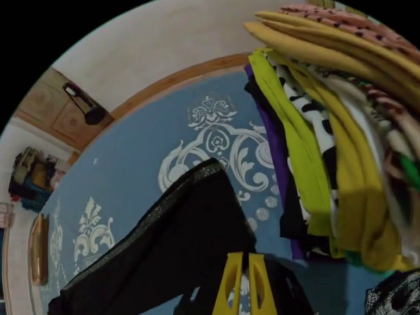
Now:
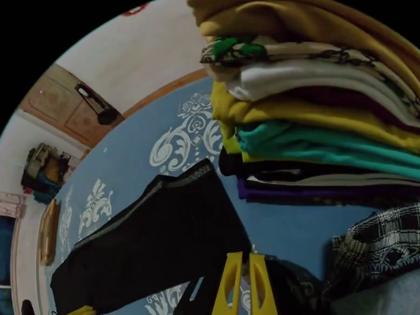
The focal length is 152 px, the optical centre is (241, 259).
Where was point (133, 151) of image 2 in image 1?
[133, 167]
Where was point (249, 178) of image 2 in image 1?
[315, 249]
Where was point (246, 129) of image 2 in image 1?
moved
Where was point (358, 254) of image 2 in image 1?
out of view
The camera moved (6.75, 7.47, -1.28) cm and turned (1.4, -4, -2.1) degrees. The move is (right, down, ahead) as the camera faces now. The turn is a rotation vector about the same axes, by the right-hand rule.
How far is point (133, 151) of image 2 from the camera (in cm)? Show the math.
In image 1: (133, 167)
Lens distortion: too large to triangulate
Depth by eye ≈ 25.0 cm
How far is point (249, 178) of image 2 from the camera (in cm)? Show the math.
In image 1: (315, 249)
Lens distortion: too large to triangulate
Depth by eye ≈ 13.5 cm
